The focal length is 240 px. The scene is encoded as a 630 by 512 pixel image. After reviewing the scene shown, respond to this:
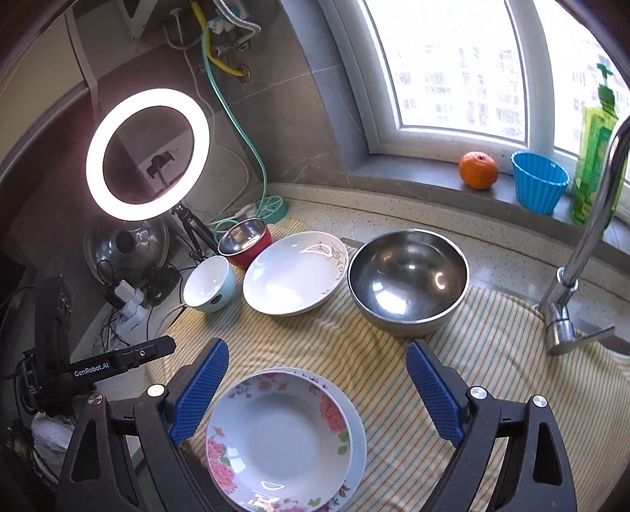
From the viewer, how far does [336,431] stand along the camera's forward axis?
210 mm

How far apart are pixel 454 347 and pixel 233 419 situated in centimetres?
28.7

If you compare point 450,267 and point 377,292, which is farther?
point 377,292

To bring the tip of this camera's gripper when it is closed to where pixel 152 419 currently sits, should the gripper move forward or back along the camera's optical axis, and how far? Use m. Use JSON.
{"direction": "back", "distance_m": 0.076}

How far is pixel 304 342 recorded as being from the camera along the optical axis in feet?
1.066

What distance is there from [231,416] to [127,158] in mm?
597

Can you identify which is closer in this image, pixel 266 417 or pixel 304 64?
pixel 266 417

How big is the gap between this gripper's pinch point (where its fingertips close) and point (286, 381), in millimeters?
162

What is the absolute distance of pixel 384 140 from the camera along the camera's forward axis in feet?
1.613

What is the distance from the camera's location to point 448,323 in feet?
0.895

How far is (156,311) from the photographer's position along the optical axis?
551 millimetres

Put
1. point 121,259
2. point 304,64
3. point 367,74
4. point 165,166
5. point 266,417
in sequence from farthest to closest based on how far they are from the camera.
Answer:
point 121,259
point 165,166
point 367,74
point 304,64
point 266,417

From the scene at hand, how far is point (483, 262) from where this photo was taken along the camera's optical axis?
0.344m

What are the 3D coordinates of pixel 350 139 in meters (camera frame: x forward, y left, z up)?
(0.474, -0.075, 0.295)

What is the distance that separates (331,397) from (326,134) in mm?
471

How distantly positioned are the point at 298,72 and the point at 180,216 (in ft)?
1.306

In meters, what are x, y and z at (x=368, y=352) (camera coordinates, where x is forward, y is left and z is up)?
(0.282, -0.064, -0.097)

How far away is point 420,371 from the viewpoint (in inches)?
3.67

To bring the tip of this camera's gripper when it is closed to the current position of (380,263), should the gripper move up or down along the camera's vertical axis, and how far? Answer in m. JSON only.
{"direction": "up", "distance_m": 0.050}

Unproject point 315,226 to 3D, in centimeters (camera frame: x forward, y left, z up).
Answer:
(55.3, 0.2, 10.7)

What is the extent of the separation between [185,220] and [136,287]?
34.6 cm

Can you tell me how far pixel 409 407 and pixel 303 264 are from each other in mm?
291

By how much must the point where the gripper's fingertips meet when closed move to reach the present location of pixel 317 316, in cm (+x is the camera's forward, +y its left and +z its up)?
(21.7, -0.1, -2.6)

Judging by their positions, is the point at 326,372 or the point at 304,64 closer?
the point at 326,372

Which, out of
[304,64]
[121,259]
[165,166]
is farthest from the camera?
[121,259]

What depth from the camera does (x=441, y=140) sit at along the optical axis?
0.402 metres

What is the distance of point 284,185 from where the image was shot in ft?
2.153
